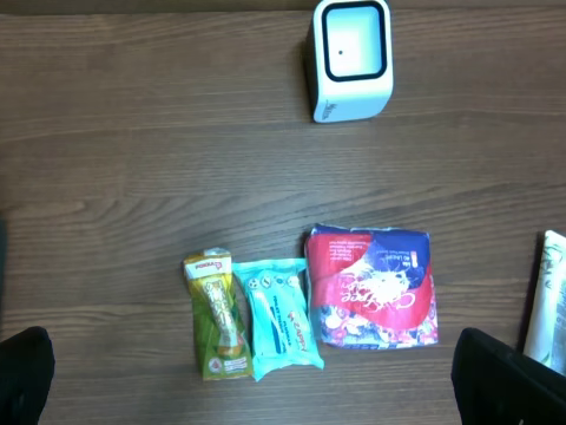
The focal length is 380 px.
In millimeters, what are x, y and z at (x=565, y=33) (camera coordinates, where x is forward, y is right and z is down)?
(570, 391, -249)

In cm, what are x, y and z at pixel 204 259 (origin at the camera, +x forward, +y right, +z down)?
(40.1, -8.4, 4.9)

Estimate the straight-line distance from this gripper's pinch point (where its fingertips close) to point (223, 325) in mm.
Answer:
307

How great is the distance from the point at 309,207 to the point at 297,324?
139 mm

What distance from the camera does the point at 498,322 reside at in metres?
0.481

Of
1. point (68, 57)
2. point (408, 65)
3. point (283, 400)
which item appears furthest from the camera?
point (408, 65)

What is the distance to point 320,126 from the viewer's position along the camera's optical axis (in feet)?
1.626

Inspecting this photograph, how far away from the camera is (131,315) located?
1.385ft

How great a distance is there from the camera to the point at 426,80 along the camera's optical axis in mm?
528

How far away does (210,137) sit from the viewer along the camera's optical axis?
1.552ft

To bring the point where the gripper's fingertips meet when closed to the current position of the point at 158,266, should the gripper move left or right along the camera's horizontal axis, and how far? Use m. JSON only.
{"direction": "left", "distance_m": 0.136}

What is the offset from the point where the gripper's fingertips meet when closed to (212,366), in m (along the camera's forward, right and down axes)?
(0.288, -0.061, 0.122)

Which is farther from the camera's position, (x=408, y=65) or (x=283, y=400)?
(x=408, y=65)

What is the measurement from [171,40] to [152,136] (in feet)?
0.439

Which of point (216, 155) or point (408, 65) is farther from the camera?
point (408, 65)

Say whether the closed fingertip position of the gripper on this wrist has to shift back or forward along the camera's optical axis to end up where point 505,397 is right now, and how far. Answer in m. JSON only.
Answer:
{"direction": "back", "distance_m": 0.020}

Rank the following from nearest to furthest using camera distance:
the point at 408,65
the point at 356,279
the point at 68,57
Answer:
the point at 356,279 < the point at 68,57 < the point at 408,65

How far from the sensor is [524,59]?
0.554 m

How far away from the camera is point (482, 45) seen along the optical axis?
0.550 meters

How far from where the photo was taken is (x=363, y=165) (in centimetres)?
49.4

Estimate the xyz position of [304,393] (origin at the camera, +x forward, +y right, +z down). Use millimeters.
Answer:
(435, 24, 204)

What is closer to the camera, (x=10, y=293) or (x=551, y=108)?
(x=10, y=293)

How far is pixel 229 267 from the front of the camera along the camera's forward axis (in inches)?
15.98

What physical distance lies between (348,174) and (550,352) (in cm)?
30.8

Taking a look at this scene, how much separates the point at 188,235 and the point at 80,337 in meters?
0.166

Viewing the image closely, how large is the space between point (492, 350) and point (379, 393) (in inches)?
16.21

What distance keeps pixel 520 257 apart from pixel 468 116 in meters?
0.191
